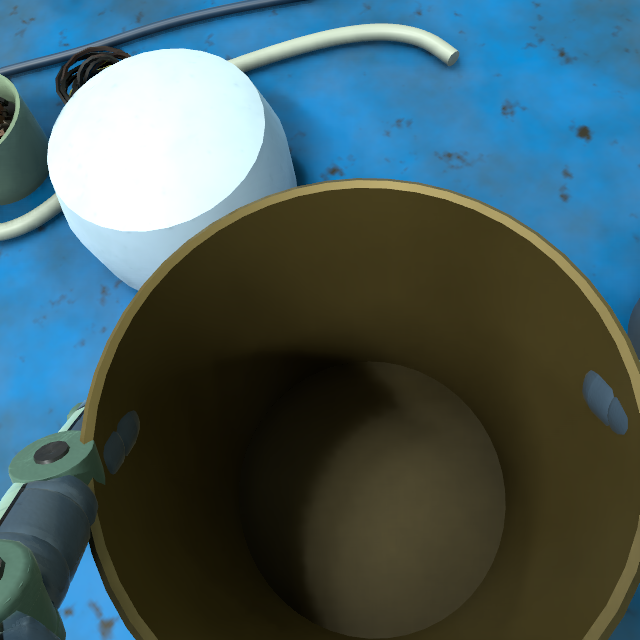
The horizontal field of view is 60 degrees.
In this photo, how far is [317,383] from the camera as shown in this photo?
0.171m

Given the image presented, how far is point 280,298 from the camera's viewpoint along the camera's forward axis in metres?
0.122

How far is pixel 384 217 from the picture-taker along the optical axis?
9.9 centimetres

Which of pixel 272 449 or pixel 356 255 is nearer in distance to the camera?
pixel 356 255

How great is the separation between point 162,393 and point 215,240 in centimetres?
3.1

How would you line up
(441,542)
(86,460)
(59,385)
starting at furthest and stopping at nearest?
(59,385) > (441,542) > (86,460)

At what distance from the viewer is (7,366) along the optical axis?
0.242m

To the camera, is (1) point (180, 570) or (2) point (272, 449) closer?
(1) point (180, 570)

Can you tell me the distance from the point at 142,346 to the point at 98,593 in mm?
158

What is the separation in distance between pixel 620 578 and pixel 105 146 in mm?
203

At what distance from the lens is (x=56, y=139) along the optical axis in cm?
21.6

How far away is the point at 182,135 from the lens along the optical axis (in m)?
0.201

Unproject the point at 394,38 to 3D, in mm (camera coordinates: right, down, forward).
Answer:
(38, -144, 281)

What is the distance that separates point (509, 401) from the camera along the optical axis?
0.428ft

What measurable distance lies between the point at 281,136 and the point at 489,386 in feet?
0.465

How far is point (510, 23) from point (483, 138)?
2.91 inches

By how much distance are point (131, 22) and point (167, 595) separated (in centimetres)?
32.1

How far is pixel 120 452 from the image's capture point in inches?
3.37

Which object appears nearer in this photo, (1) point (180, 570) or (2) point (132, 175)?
(1) point (180, 570)

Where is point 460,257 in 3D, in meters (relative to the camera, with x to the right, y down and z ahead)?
(0.026, -0.012, 0.102)

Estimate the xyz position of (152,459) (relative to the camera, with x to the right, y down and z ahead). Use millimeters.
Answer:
(-31, 25, 100)

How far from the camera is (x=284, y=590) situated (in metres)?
0.149

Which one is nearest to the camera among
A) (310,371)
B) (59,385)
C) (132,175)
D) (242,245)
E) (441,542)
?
(242,245)
